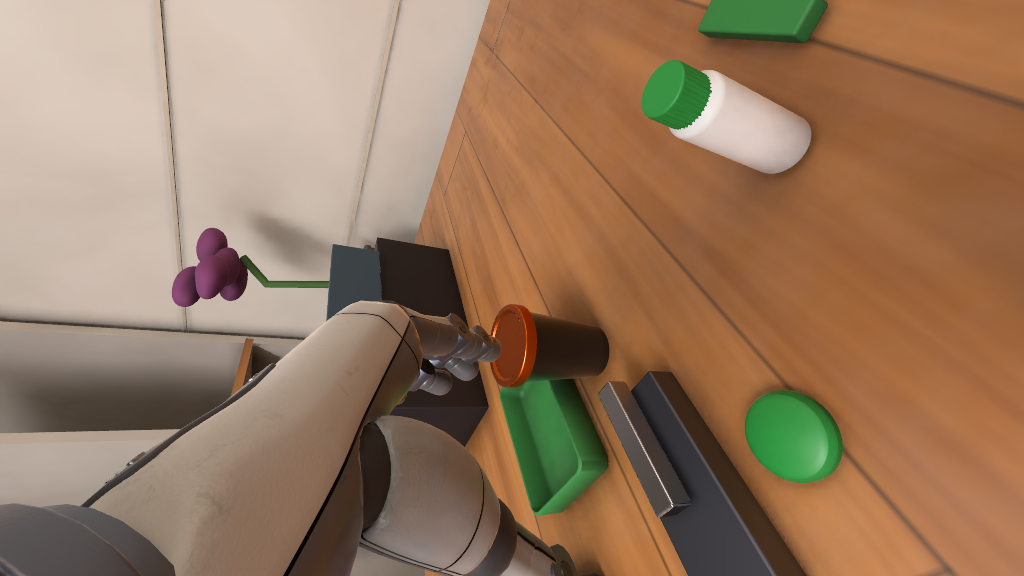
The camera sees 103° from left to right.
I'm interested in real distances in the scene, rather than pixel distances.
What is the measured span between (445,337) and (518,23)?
0.598 m

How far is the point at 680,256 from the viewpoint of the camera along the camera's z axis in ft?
0.938

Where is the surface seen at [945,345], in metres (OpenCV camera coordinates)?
(0.173, 0.023, 0.164)

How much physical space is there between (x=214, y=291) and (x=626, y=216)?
754 millimetres

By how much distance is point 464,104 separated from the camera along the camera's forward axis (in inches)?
31.25

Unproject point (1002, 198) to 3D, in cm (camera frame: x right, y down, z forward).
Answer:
(18.5, -3.4, 15.5)

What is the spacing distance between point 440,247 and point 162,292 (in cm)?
77.1

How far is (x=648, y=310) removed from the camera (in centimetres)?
30.6

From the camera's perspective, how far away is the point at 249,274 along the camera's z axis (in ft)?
3.483

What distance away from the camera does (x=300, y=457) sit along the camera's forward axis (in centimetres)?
7.3

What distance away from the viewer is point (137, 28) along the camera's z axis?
69.6 centimetres

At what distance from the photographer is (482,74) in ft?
2.361

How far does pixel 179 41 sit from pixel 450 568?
0.980 metres

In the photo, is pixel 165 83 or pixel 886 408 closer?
pixel 886 408

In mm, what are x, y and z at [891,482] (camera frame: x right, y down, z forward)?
(160, 82, 173)

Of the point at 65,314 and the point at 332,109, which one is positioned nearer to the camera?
the point at 332,109

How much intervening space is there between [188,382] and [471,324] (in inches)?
42.41

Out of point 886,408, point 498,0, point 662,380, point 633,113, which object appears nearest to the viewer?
point 886,408

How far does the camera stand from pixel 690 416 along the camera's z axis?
0.250 metres

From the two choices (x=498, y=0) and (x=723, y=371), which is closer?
(x=723, y=371)

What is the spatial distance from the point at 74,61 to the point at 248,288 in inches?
21.66

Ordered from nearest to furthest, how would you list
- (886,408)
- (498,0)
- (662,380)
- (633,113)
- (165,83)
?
(886,408)
(662,380)
(633,113)
(498,0)
(165,83)

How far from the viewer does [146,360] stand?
1.106 metres
